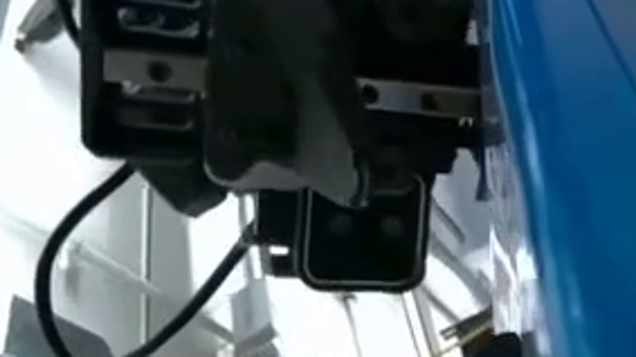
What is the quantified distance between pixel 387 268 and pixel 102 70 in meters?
0.112

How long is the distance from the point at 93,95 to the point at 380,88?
83 mm

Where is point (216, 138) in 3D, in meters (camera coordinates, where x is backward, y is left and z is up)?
(-0.204, 0.026, 0.010)

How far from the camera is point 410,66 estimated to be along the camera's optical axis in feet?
0.766

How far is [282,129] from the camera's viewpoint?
0.203 m

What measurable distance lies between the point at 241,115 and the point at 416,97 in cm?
6.0

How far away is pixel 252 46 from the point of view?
20.2cm

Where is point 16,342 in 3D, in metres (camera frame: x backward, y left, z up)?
(-2.349, 0.881, -0.496)

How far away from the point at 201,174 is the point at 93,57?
4.4cm

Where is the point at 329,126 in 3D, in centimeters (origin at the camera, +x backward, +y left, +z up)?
(-18.7, -0.4, 1.3)

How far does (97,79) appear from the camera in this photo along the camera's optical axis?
0.728ft

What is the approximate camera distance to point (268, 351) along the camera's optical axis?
10.830ft

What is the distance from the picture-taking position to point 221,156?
0.206 meters

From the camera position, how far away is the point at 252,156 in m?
0.206

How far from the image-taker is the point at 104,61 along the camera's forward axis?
0.220 meters

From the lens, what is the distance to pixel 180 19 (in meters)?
0.220
